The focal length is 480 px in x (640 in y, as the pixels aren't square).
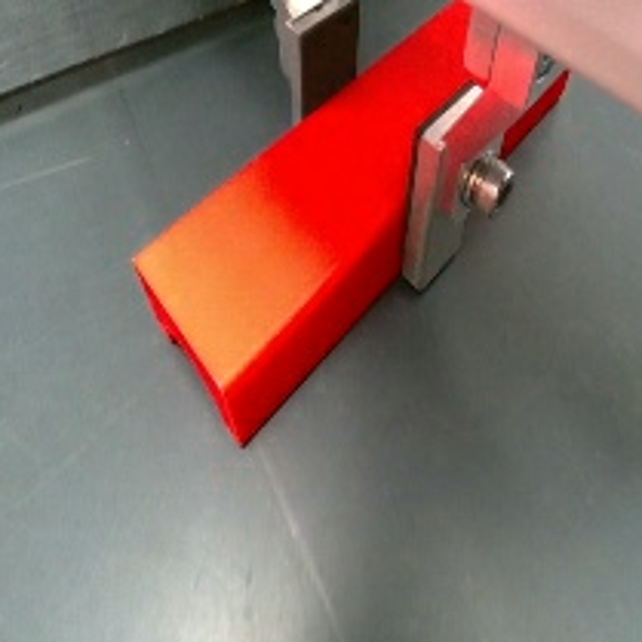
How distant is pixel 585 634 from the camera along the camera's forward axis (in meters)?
0.101

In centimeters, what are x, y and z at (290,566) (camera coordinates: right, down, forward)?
(-0.7, 4.1, 11.0)

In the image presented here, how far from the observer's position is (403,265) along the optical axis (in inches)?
5.29

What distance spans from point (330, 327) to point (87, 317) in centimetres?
7.0

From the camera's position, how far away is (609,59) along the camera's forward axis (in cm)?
5.0

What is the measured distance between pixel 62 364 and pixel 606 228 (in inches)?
6.47

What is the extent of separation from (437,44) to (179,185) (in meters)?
0.091

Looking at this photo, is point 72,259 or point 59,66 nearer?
point 72,259

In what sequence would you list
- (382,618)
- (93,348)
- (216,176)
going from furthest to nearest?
1. (216,176)
2. (93,348)
3. (382,618)

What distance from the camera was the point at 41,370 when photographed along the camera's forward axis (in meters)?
0.132

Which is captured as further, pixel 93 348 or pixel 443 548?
pixel 93 348

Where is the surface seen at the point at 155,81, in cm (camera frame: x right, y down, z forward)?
(-6.3, -6.9, 18.3)

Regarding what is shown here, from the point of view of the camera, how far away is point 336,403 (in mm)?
126

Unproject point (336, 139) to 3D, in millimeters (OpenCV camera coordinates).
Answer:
(4, -38, 132)

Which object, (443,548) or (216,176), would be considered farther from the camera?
(216,176)

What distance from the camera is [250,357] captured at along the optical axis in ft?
0.346

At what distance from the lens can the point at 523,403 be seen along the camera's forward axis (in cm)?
12.4

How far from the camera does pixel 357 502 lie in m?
0.115

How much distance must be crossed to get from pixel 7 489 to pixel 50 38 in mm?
119

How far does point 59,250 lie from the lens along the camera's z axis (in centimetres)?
14.9

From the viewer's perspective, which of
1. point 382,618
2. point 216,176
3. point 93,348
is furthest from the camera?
point 216,176

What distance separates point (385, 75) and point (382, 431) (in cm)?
8.0

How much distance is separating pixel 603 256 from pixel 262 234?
0.341 ft
